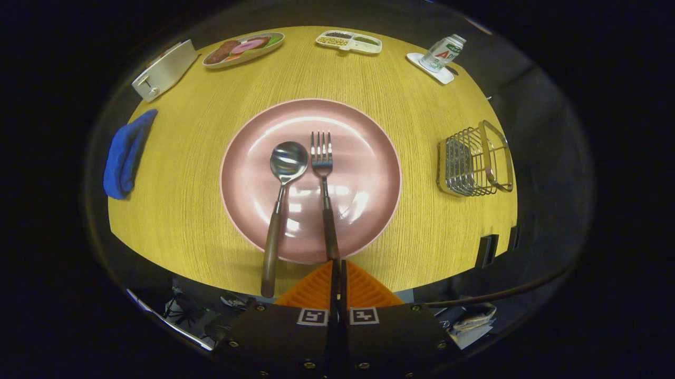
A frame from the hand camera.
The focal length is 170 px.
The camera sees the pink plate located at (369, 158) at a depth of 0.210 metres.
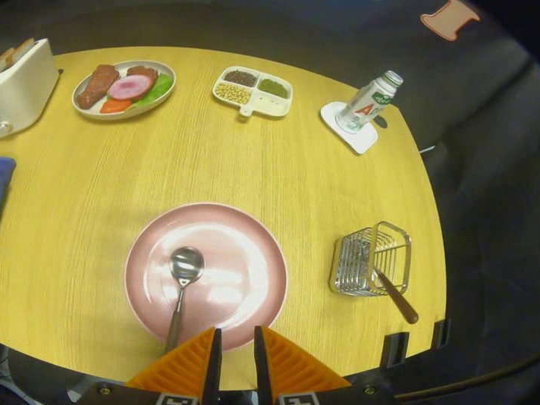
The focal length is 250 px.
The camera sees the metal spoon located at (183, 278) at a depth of 0.275 metres.
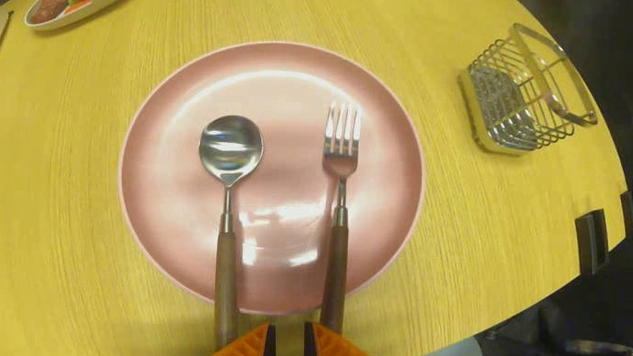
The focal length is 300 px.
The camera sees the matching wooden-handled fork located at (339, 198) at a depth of 0.202 metres.
